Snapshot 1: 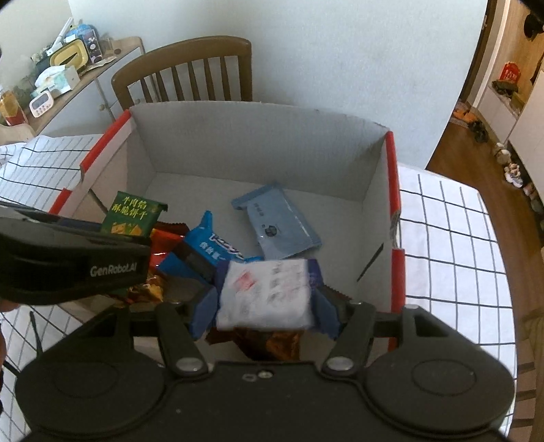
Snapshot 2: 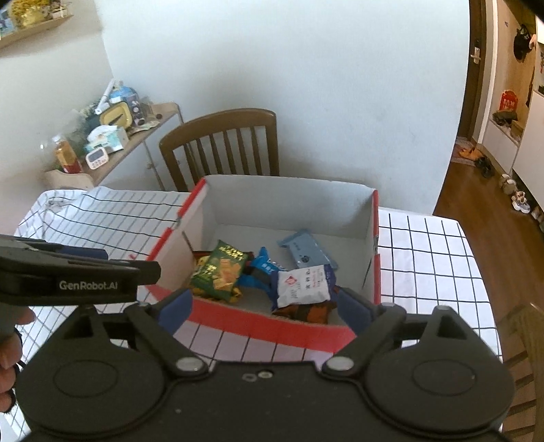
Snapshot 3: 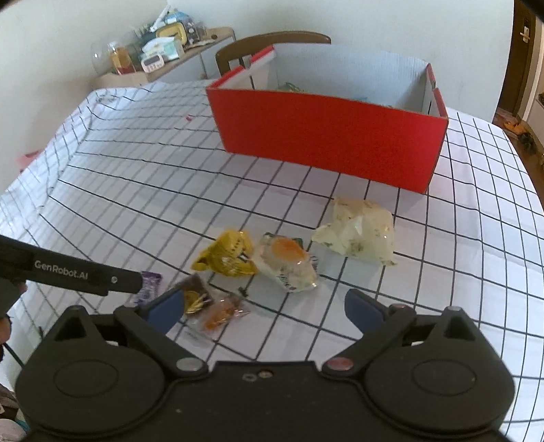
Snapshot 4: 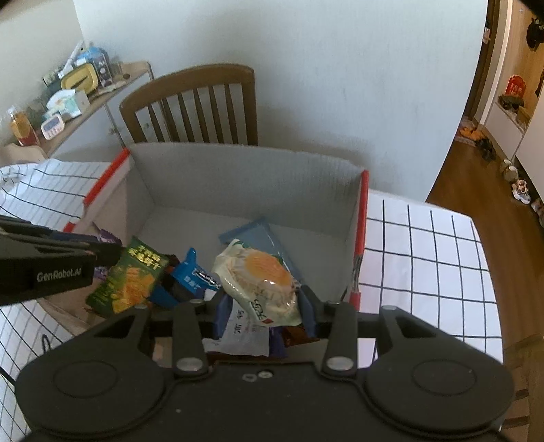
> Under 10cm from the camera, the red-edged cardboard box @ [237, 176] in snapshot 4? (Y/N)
N
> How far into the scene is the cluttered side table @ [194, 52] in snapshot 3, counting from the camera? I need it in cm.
81.3
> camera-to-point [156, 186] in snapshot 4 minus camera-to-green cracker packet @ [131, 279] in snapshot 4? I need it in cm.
11.3
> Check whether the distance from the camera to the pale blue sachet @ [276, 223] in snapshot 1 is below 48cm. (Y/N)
Y
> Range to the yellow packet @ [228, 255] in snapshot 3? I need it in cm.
22.2
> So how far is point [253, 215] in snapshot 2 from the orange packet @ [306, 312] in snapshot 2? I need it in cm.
21.2
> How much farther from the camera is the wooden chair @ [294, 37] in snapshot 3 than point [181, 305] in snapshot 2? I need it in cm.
68.6
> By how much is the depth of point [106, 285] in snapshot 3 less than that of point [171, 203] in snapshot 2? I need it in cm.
40.3
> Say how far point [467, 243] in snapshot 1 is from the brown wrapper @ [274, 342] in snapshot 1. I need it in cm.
27.3
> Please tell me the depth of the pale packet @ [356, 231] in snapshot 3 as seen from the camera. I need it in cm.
21.1
